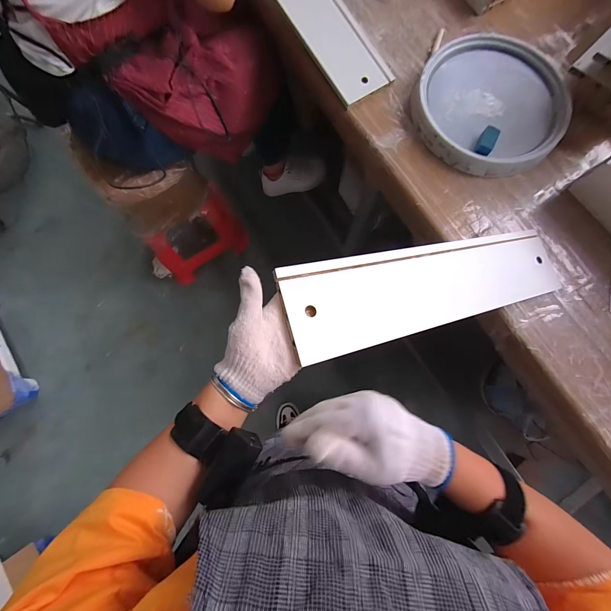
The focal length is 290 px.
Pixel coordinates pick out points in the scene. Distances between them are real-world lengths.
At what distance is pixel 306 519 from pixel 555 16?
1.22 meters

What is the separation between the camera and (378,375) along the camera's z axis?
134.3 cm

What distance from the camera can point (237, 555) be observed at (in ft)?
0.62

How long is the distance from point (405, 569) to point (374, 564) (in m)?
0.02

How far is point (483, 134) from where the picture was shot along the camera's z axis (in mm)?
573

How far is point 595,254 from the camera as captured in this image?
574 mm

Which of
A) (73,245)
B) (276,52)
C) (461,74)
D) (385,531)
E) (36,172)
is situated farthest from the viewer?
(36,172)

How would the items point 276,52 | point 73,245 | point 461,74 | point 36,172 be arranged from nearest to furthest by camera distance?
1. point 461,74
2. point 276,52
3. point 73,245
4. point 36,172

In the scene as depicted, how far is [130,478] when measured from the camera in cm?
28.6

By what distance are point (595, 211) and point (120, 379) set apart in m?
1.79

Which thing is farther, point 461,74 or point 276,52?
point 276,52

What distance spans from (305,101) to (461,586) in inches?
44.22

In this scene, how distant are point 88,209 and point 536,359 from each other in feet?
5.20

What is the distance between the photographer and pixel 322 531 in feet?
0.69

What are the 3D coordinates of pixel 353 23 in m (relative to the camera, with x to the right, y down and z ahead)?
(0.100, -0.590, 0.614)

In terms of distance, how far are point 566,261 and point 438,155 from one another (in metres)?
0.33

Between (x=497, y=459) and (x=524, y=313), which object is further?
(x=497, y=459)

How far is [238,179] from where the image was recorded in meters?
1.34

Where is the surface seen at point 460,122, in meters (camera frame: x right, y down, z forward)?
(0.315, -0.373, 0.597)

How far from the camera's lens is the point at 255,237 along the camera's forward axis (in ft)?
4.88

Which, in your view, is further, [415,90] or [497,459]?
[497,459]

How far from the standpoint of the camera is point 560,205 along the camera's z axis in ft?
1.91

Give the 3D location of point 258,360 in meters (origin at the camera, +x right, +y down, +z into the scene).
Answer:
(-0.051, 0.059, 0.315)
